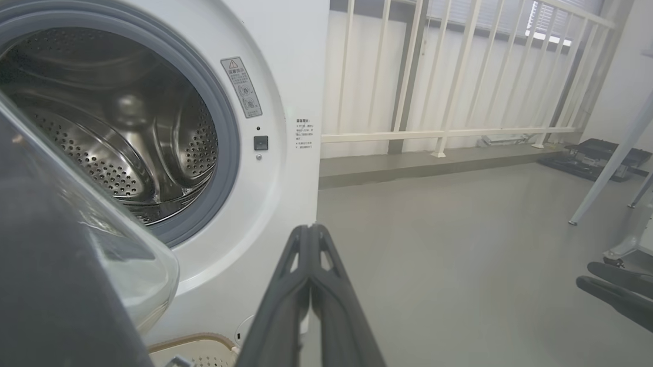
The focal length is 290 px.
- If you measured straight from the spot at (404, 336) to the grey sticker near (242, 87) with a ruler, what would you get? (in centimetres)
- They're about 63.3 centimetres apart.
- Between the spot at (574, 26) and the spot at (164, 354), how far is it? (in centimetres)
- Looks like 248.5 centimetres.
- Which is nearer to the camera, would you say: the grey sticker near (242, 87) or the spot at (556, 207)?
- Looks like the grey sticker near (242, 87).
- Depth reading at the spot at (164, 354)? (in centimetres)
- 45.9 centimetres or so.
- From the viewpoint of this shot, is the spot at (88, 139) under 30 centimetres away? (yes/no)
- No.
